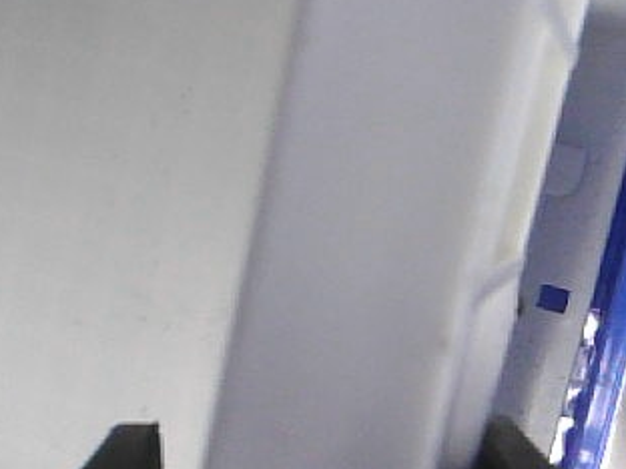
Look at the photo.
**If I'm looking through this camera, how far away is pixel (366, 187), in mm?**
Relative to the camera, pixel (366, 187) sits at a depth of 78 mm.

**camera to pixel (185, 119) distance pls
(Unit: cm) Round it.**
In this image, the depth of pixel (185, 119) is roughly 30 cm.

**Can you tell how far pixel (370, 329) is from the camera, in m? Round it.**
Pixel (370, 329) sits 0.08 m from the camera.

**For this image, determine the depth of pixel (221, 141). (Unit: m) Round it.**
In camera coordinates, pixel (221, 141) has a depth of 0.30 m.

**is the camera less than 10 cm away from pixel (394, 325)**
Yep.

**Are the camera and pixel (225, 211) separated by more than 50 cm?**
Nope.

